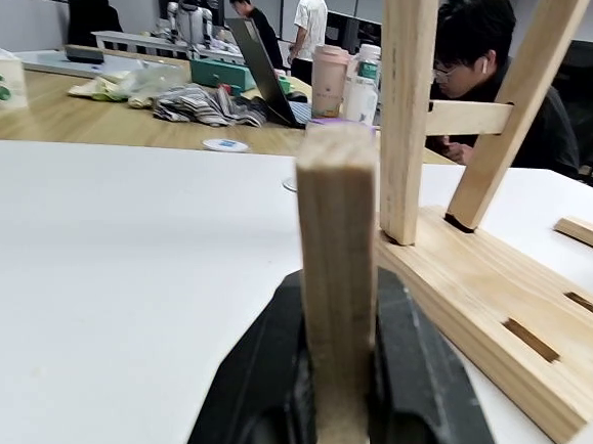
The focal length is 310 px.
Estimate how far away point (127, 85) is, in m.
0.756
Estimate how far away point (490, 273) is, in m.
0.267
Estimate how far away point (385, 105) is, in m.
0.229
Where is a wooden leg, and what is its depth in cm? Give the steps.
Location: (326, 291)
Opposite edges: (302, 295), (375, 295)
Apparent size = 375 - 302 = 73 px
Actual size ≈ 1.4 cm
Distance = focal length × actual size / apparent size = 310 × 1.4 / 73 = 5.9 cm
